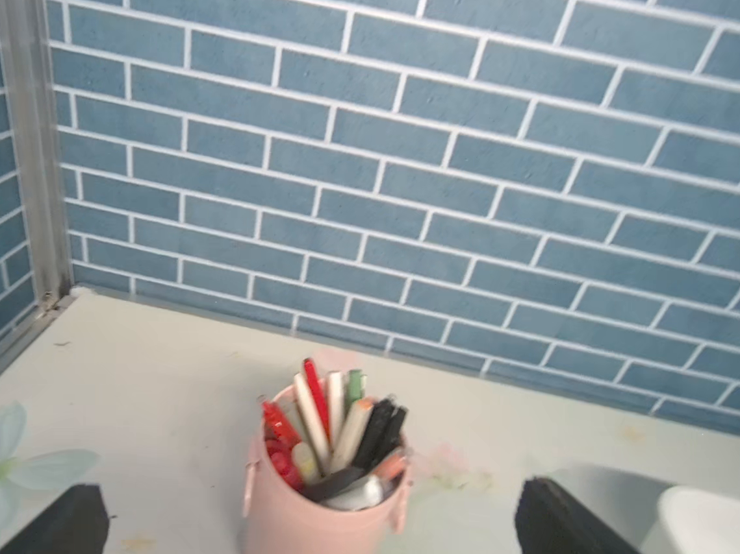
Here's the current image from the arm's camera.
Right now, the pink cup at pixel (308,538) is 0.185 m from the gripper tips.
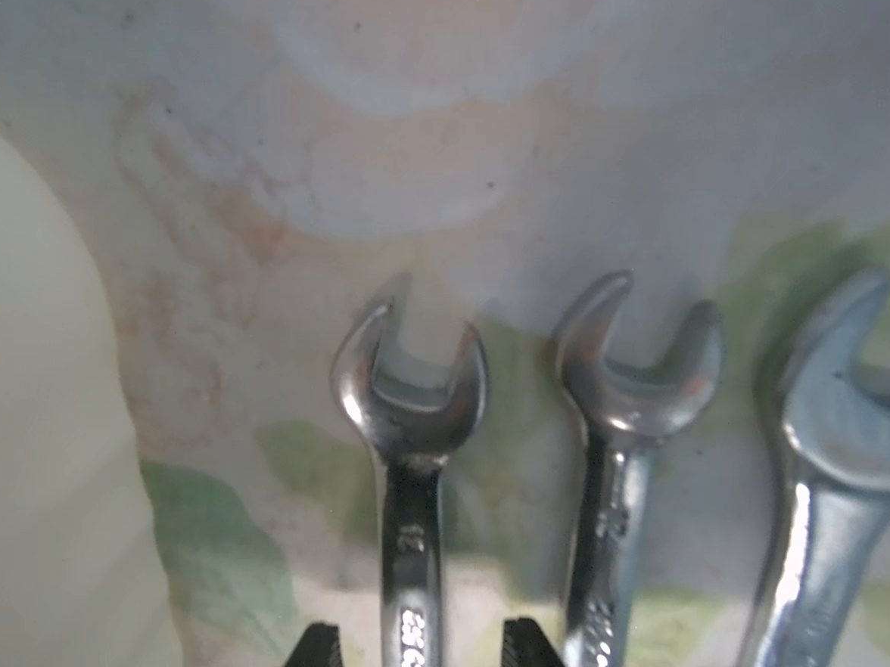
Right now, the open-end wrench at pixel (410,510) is 0.022 m from the gripper tips.
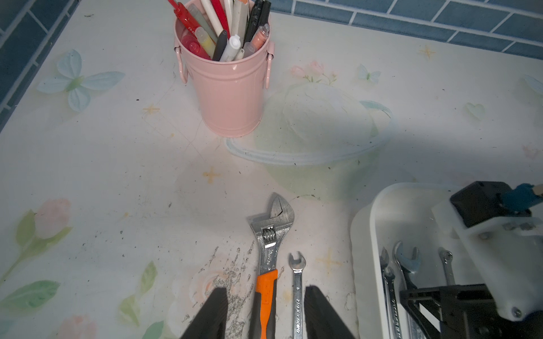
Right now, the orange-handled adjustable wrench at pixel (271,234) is 0.137 m from the gripper tips.
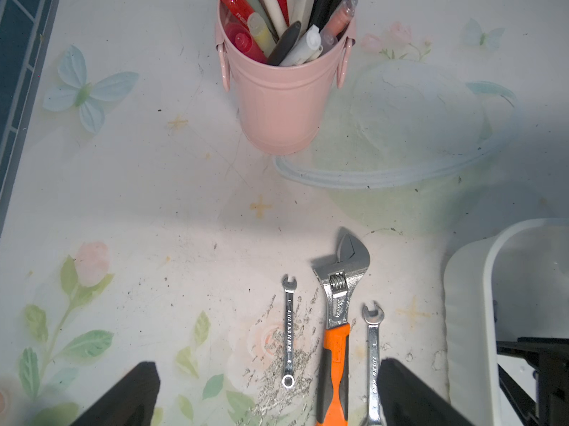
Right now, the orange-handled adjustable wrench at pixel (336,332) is 0.155 m from the gripper tips.
